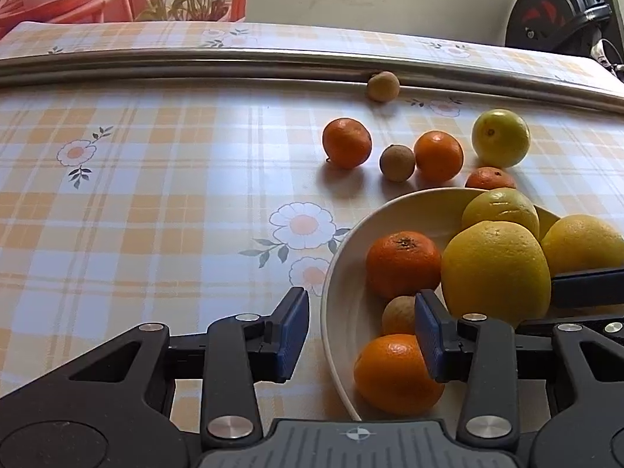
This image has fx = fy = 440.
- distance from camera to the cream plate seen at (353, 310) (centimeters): 20.7
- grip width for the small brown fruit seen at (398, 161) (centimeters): 2.5
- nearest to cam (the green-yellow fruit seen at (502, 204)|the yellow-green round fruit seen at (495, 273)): yellow-green round fruit
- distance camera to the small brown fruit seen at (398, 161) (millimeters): 297
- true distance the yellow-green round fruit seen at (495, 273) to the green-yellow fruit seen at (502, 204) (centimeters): 6.3
